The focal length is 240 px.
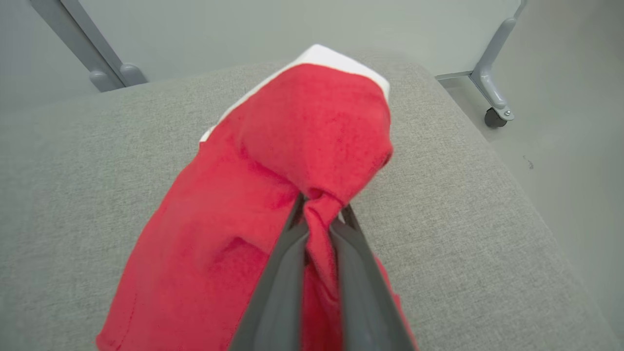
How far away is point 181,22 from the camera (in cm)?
46.9

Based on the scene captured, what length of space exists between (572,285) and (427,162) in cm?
14.5

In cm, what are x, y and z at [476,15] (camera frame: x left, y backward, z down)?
(-43.4, -61.0, -41.9)

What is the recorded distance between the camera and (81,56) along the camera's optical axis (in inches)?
18.63

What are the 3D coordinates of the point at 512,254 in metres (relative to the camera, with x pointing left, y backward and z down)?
(-0.163, -0.189, 0.064)

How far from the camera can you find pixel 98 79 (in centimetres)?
51.6

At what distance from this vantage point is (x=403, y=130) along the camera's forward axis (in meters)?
0.253

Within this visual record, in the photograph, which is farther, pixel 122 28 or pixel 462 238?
pixel 122 28

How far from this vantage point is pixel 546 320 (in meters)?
0.163

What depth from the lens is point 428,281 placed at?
0.588 ft

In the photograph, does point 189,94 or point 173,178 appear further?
point 189,94

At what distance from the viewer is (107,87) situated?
1.752ft

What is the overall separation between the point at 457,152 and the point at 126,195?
1.029 ft

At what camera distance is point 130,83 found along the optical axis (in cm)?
54.2

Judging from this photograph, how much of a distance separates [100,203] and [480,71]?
94.1 centimetres

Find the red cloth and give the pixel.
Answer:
[292, 160]

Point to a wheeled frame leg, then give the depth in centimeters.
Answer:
(492, 93), 70.3 centimeters

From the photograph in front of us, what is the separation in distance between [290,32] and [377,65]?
312 millimetres

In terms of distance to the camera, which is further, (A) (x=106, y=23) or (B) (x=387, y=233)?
(A) (x=106, y=23)
